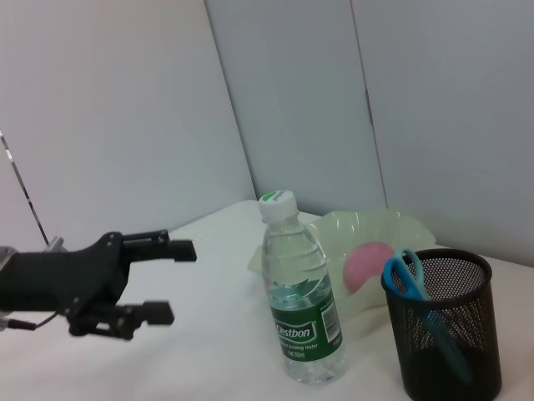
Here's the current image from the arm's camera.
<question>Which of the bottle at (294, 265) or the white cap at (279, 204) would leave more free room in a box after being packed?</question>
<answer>the white cap</answer>
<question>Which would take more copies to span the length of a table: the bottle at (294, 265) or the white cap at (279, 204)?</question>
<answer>the white cap</answer>
